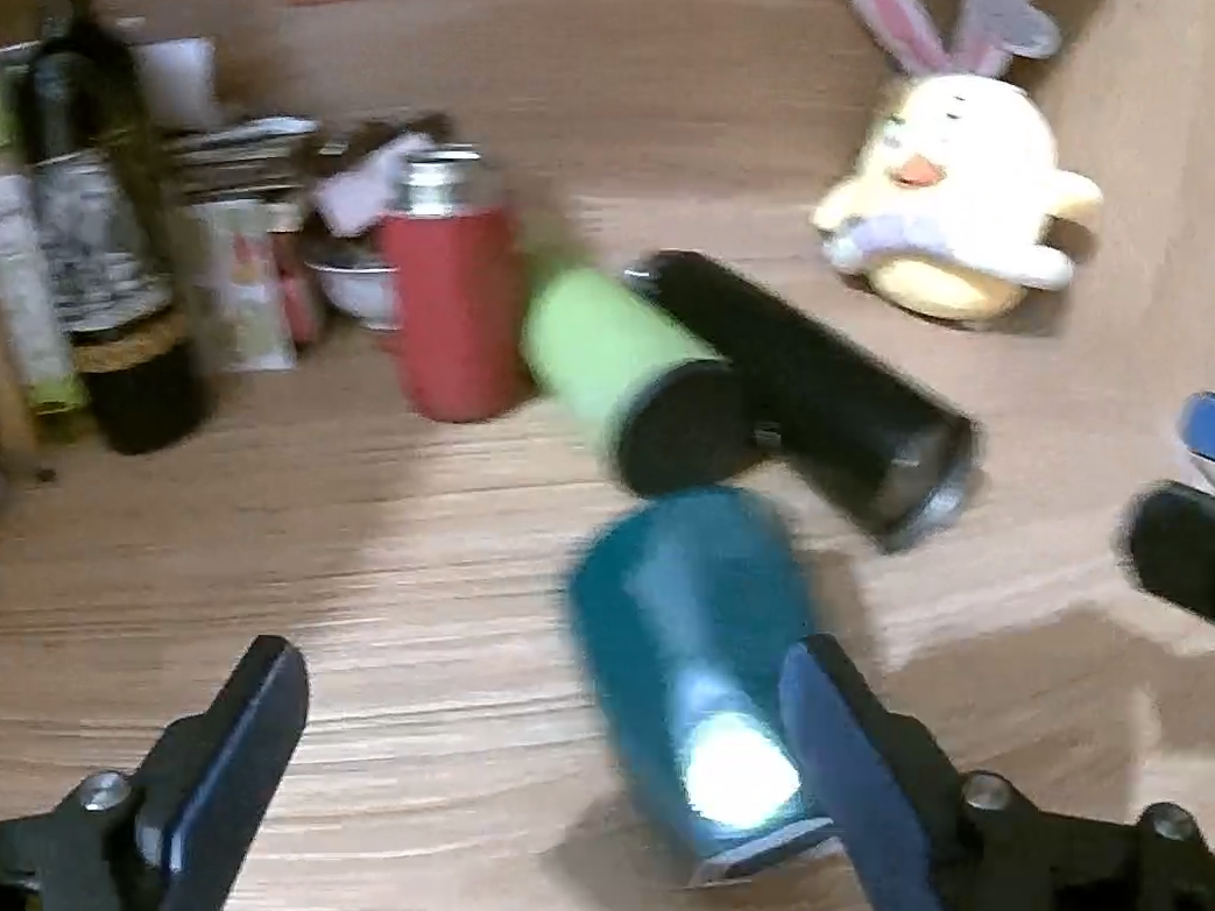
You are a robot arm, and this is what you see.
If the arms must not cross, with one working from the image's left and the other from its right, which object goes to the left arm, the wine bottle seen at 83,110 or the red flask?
The wine bottle
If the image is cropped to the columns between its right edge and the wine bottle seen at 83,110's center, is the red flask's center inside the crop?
Yes
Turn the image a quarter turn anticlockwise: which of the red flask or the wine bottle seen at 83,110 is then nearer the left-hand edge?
The wine bottle
